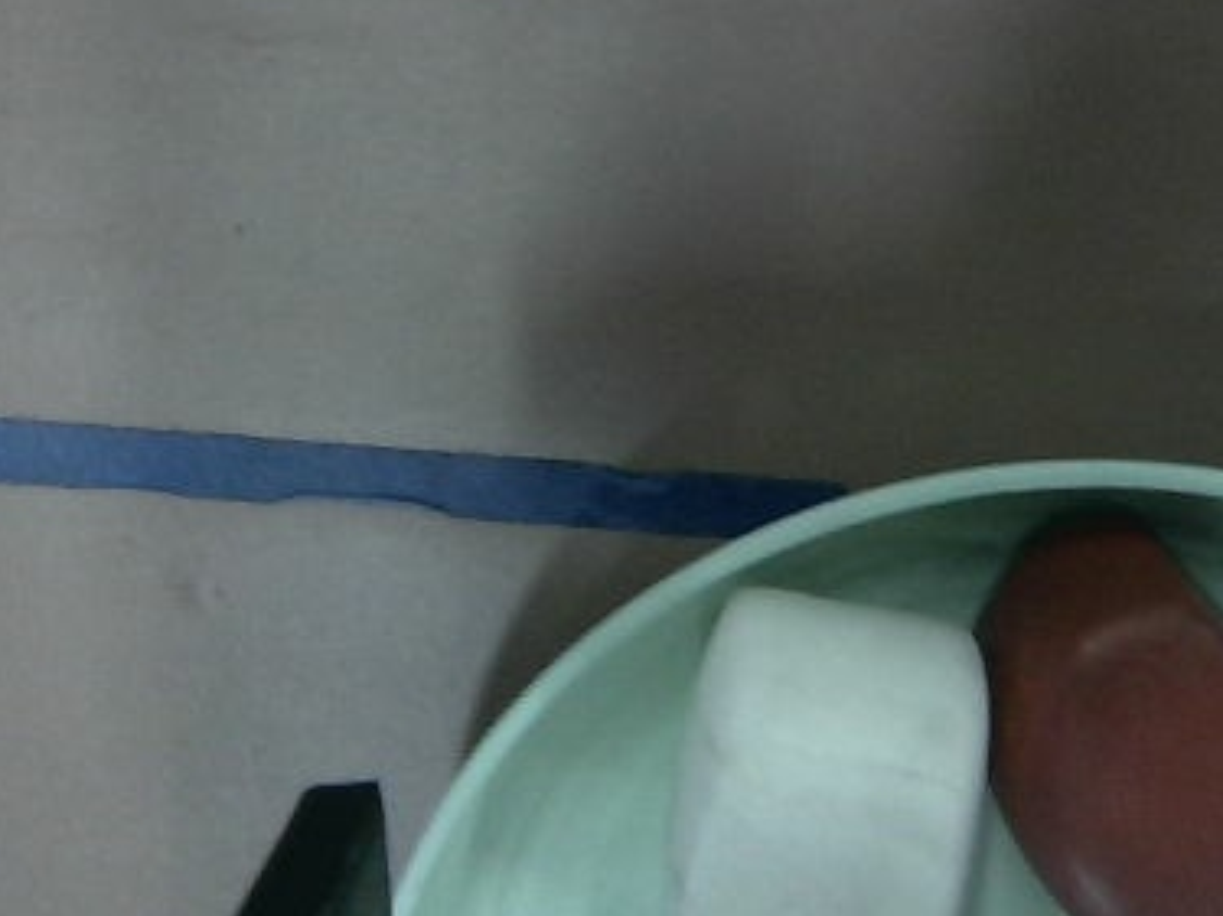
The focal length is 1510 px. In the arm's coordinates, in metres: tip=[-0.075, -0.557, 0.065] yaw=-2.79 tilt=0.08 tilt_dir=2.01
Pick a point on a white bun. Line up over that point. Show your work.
White bun: at (826, 810)
Spot straight below the gripper: (823, 721)
Gap right in the image ≈ 0.000 m
Gap up in the image ≈ -0.011 m
Image right, in the arm's axes = (cos(yaw), sin(yaw)) = (cos(-2.79), sin(-2.79)) = (-0.939, -0.344)
Image up, in the arm's axes = (-sin(yaw), cos(yaw)) = (0.344, -0.939)
Move = gap right × image right + gap up × image up = 0.000 × (-0.939, -0.344) + (-0.011) × (0.344, -0.939) = (-0.004, 0.010) m
New position = tip + move = (-0.075, -0.557) + (-0.004, 0.010) = (-0.079, -0.547) m
Length of the move = √((-0.004)² + 0.010²) = 0.011 m
Lined up to begin with (within 0.02 m)? 0.011 < 0.02, so yes
